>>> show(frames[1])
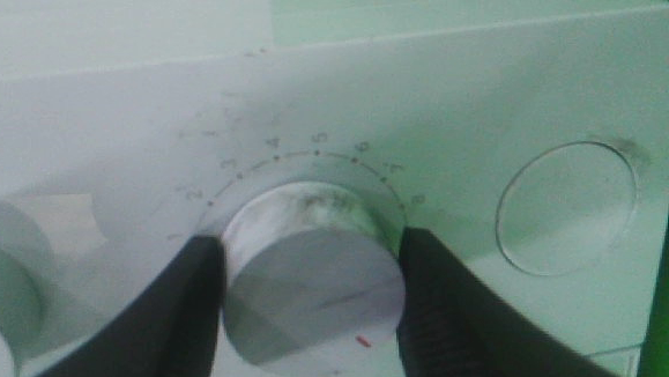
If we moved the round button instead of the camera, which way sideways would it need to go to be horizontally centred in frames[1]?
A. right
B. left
B
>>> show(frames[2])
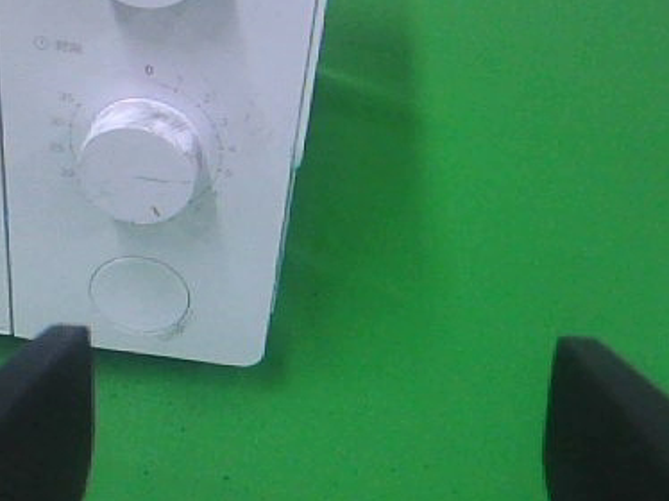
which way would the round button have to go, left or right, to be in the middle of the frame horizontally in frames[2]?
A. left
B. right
B
